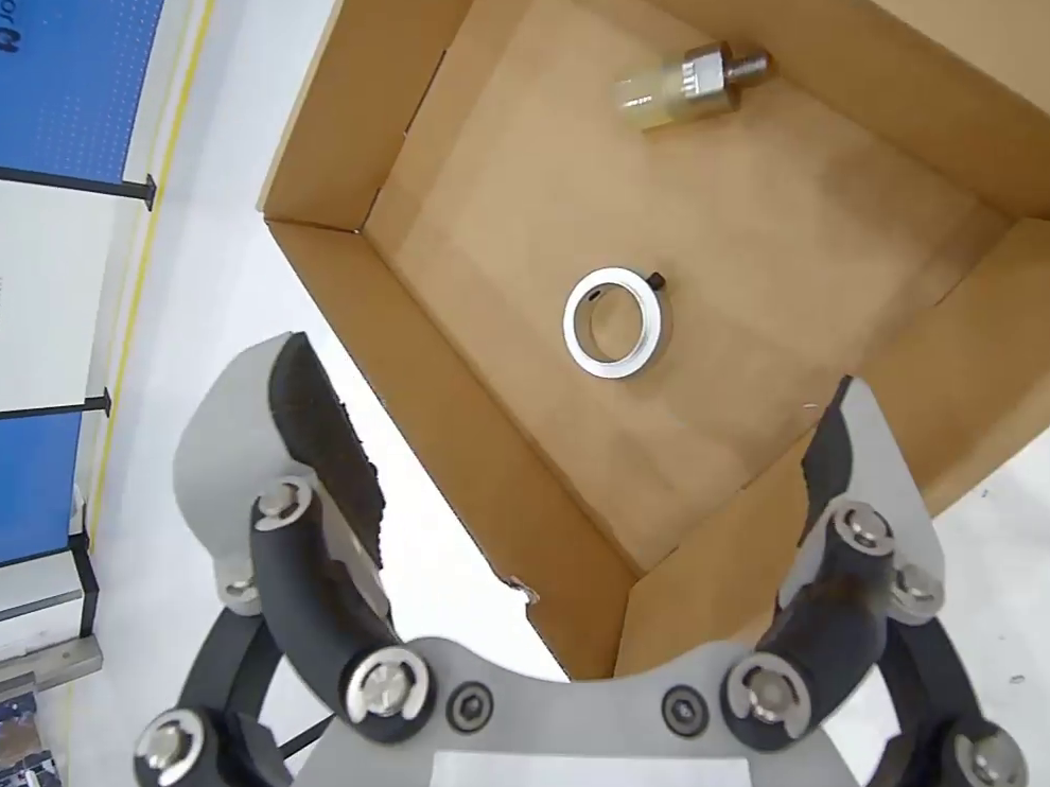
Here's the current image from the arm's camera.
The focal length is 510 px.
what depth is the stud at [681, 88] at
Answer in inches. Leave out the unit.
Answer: 7.7
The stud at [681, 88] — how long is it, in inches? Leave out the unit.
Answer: 2.5
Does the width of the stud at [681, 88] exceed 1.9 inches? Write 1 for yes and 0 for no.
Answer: 0
